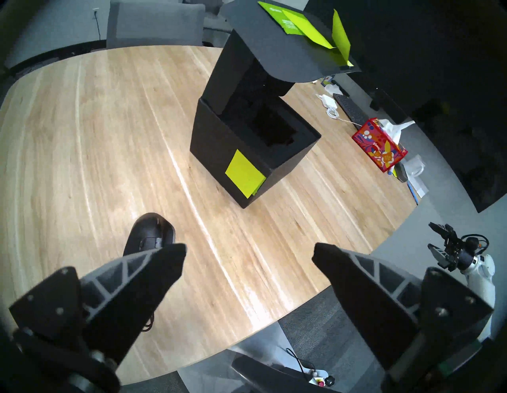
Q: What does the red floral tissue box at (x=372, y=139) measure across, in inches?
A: 4.7in
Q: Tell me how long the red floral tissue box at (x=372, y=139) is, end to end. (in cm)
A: 22.5cm
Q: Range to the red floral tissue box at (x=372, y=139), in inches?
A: 32.5in
